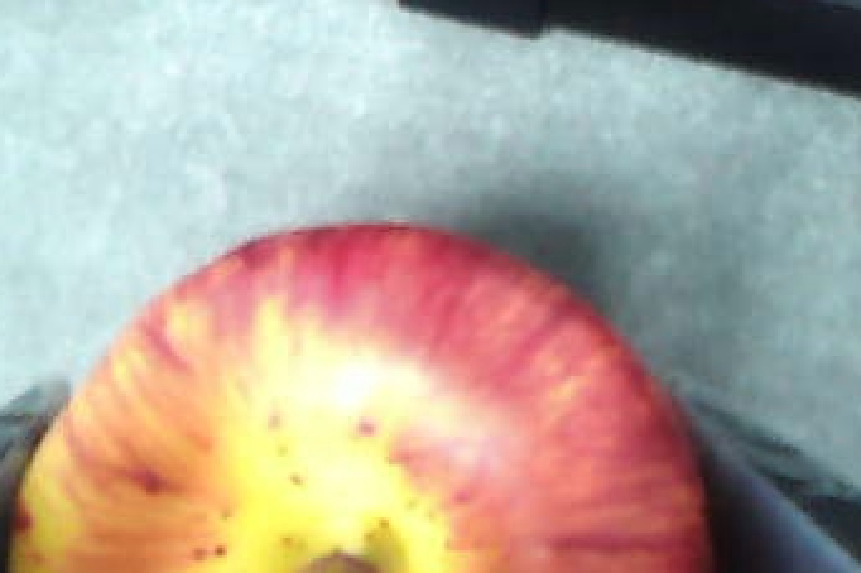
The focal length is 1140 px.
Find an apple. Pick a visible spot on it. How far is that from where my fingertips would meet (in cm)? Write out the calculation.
Where the fingertips would meet: at (367, 410), depth: about 13.4 cm
Apple: at (367, 470), depth: about 10.0 cm
Ahead = object depth - fingertip depth = 10.0 - 13.4 = -3.4 cm
Right of the fingertips: about 0.0 cm
Down from the fingertips: about -0.1 cm
Total distance = sqrt(ahead^2 + right^2 + down^2) = sqrt((-3.4)^2 + 0.0^2 + (-0.1)^2) = 3.4 cm
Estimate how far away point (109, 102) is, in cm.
18.6
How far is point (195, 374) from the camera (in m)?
0.104
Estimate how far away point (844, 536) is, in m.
0.096
